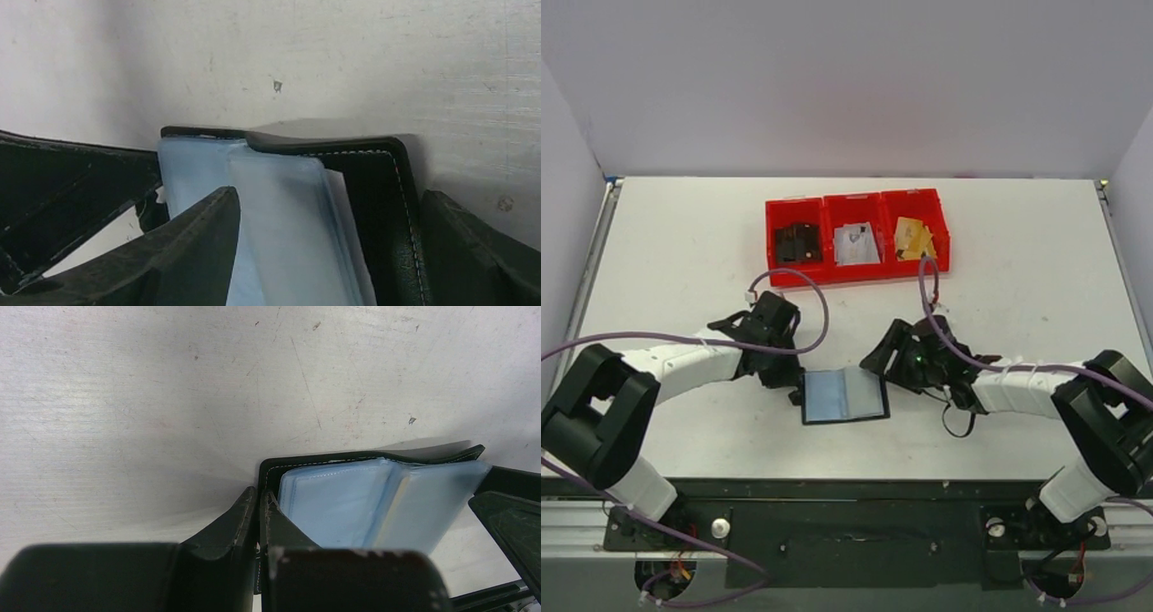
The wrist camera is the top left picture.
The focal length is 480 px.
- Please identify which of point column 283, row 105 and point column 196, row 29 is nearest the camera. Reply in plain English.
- Comparing point column 283, row 105 and point column 196, row 29, the smaller distance from the camera belongs to point column 283, row 105.
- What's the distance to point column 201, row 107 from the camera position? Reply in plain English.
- Relative to the camera, point column 201, row 107 sits at a depth of 22.9 cm.
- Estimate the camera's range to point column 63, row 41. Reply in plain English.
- The camera is separated from point column 63, row 41 by 33.1 cm.
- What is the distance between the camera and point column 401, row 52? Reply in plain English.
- Seen from the camera, point column 401, row 52 lies at a depth of 14.0 cm.
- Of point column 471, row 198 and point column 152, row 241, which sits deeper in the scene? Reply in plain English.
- Of point column 471, row 198 and point column 152, row 241, the one with the larger depth is point column 471, row 198.
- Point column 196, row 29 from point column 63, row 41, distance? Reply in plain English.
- Between point column 196, row 29 and point column 63, row 41, the distance is 15.5 cm.
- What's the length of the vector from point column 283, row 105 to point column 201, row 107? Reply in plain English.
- A straight line from point column 283, row 105 to point column 201, row 107 would be 5.7 cm long.
